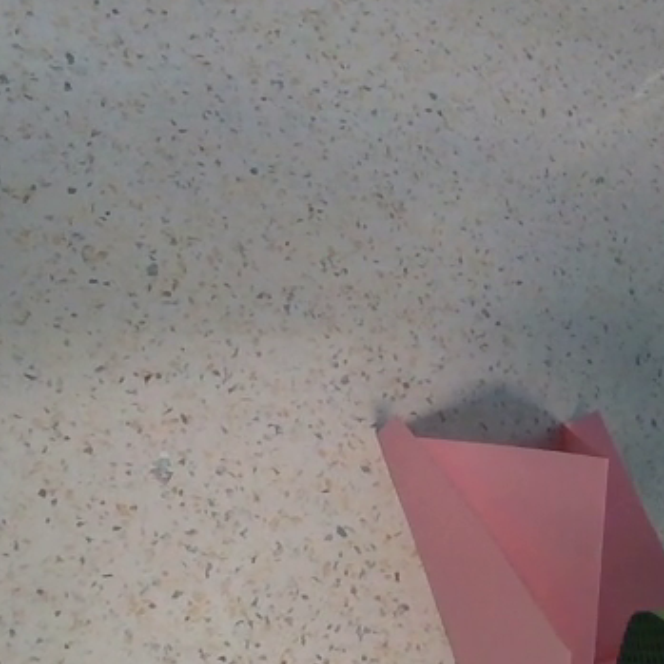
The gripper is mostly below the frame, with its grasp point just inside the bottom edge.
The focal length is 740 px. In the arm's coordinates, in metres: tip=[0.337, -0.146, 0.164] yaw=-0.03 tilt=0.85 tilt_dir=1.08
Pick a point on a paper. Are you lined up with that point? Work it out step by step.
Paper: at (586, 566)
Where the gripper would land if lowered straight down: (36, 604)
Error right in the image ≈ 0.181 m
Error up in the image ≈ 0.013 m
Image right, in the arm's axes = (cos(yaw), sin(yaw)) = (cos(-0.03), sin(-0.03)) = (1.000, -0.030)
Image up, in the arm's axes = (-sin(yaw), cos(yaw)) = (0.030, 1.000)
Move = error right × image right + error up × image up = 0.181 × (1.000, -0.030) + 0.013 × (0.030, 1.000) = (0.181, 0.008) m
Target = tip + move = (0.337, -0.146) + (0.181, 0.008) = (0.518, -0.138) m
Distance to move = √(0.181² + 0.008²) = 0.181 m
Lined up (within 0.02 m)? 0.181 ≥ 0.02, so no
